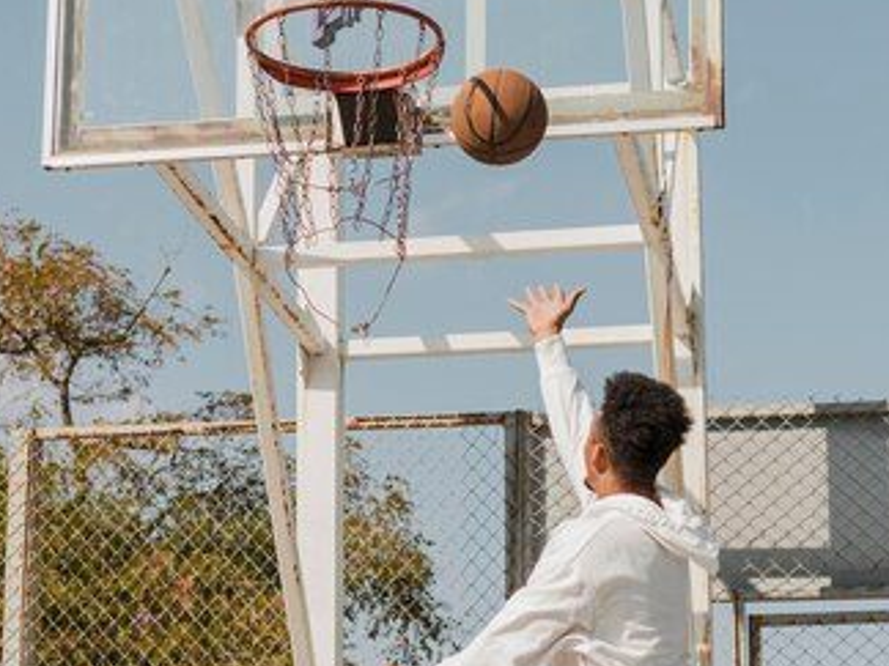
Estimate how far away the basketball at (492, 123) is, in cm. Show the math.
Edge pixels: (449, 116), (549, 116)
Physical size ~ 24.8 cm
Apparent size = 549 - 449 = 100 px
Focal length ~ 1860 px
Distance from the camera = focal length * physical size / apparent size = 1860 * 24.8 / 100 = 461.3 cm
